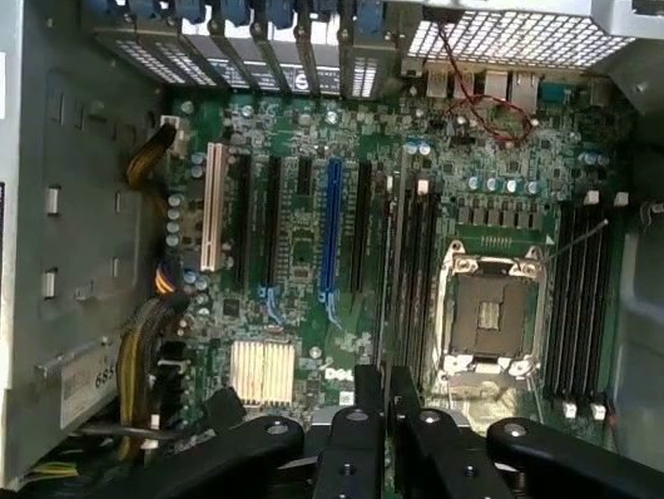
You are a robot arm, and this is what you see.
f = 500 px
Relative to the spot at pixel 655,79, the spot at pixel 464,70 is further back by 6.2 cm.
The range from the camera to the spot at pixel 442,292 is 34.7 cm.
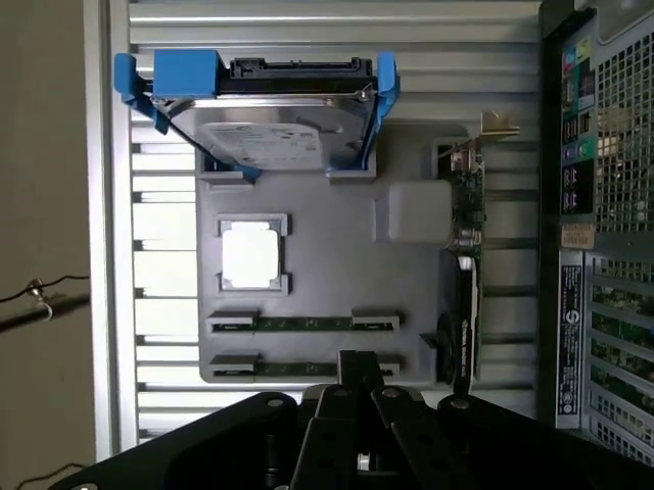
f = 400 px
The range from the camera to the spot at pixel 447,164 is 27.4 cm.
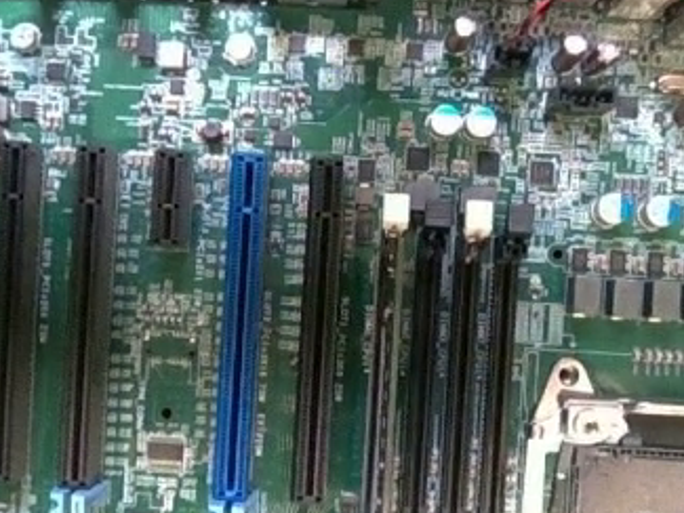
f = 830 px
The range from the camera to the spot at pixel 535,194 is 22.6 cm.
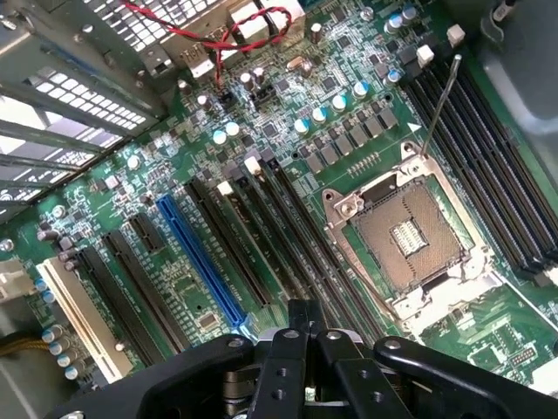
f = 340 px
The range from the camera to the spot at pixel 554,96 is 17.6 cm.
